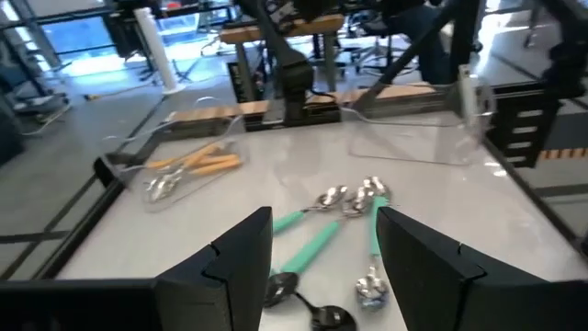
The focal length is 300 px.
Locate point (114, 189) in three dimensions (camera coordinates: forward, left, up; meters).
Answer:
(0.595, 0.368, -0.043)

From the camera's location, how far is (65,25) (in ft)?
13.26

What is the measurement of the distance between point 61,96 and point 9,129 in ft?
3.38

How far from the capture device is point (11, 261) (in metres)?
1.62

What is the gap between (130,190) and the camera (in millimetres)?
597

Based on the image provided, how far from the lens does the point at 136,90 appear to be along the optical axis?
142.44 inches

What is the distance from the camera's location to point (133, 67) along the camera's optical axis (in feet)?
13.76

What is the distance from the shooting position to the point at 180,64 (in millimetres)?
3935

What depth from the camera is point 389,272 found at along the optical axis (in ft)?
0.31

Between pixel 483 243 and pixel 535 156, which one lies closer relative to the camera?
pixel 483 243

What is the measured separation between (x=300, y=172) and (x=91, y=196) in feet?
6.59

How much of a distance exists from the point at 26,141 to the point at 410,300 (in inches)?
153.39

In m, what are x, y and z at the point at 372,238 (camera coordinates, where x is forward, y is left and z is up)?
(0.419, -0.106, -0.099)

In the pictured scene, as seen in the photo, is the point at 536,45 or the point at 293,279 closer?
the point at 293,279

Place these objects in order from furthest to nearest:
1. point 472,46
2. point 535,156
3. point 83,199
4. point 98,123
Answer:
point 98,123, point 83,199, point 535,156, point 472,46

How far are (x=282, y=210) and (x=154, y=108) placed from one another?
9.863 ft

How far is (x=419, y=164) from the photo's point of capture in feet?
1.76
